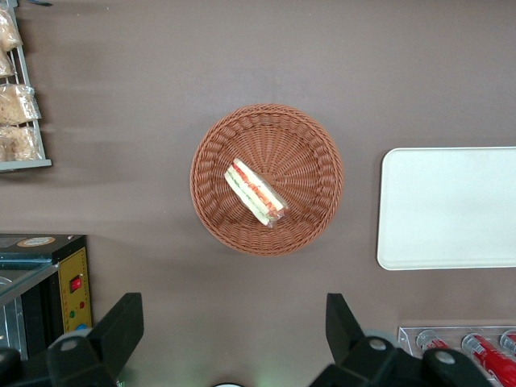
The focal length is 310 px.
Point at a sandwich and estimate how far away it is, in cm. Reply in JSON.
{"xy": [255, 194], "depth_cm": 56.1}
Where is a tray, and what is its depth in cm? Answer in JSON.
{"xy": [452, 209], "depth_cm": 67.0}
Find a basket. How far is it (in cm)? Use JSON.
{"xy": [314, 209], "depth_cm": 63.9}
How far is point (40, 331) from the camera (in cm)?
53.5
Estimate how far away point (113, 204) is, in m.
0.653
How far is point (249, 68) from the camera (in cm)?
61.3
